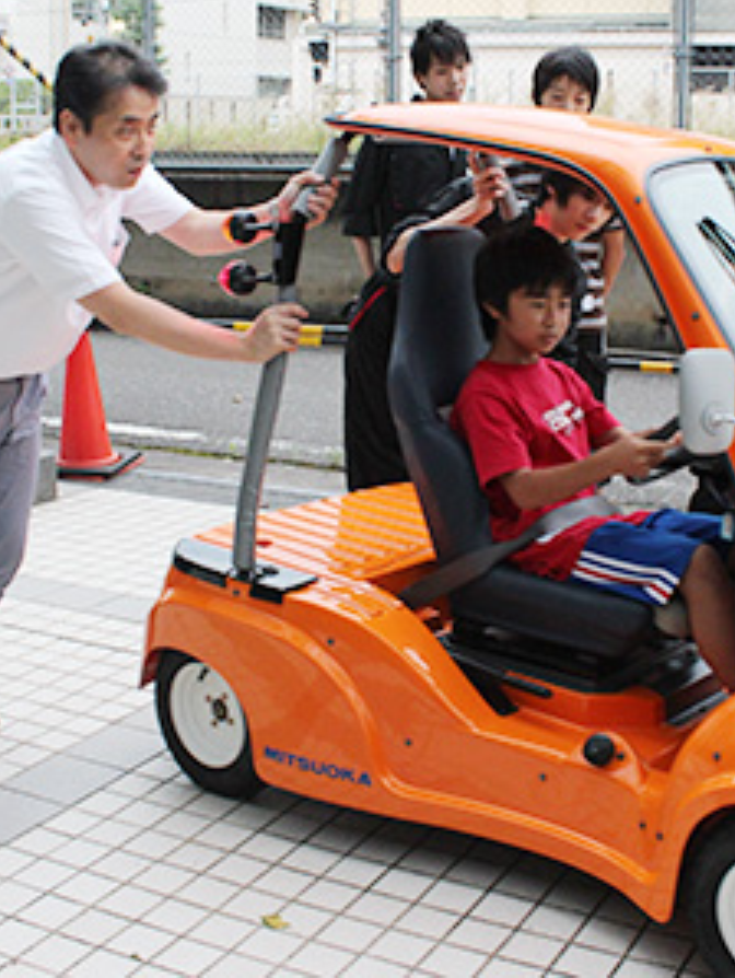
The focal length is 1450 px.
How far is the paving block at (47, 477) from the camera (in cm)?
663.7
